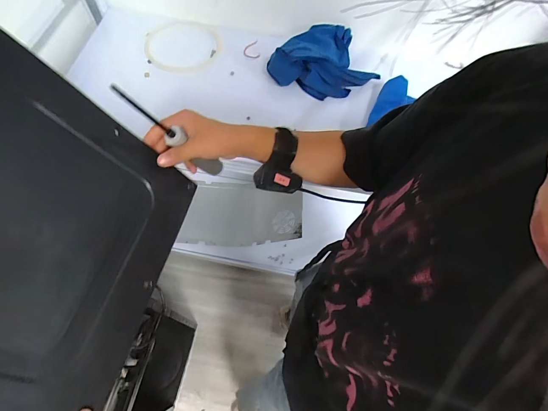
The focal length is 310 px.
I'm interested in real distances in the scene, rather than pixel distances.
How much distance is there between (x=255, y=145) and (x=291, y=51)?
361 millimetres

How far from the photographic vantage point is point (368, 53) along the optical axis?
797 millimetres

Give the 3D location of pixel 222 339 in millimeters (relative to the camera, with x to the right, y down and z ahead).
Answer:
(-216, 561, 1296)

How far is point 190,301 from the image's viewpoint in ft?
4.455

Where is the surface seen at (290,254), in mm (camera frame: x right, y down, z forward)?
(73, 212, 1352)

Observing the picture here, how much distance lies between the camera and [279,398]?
2.000 ft

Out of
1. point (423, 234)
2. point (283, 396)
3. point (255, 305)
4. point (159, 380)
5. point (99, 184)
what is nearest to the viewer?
point (423, 234)

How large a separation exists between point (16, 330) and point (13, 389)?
4.6 centimetres

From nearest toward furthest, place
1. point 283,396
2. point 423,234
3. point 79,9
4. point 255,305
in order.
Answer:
point 423,234, point 283,396, point 79,9, point 255,305

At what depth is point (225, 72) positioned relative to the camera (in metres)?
0.729

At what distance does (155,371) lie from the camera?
1.192m

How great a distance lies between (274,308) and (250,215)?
42.0 centimetres

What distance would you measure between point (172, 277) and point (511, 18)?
1.419 meters

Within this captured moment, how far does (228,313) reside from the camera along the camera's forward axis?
1350 millimetres

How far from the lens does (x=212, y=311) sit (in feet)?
4.418

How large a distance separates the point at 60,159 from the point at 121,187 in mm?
66

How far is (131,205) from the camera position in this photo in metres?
0.370

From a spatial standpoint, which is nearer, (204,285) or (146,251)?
(146,251)

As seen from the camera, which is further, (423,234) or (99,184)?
(99,184)

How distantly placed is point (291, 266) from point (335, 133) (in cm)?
95.4

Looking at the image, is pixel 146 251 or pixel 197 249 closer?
pixel 146 251

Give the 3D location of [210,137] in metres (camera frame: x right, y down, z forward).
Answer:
(-0.087, -0.092, 0.419)

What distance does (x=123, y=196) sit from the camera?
366 millimetres
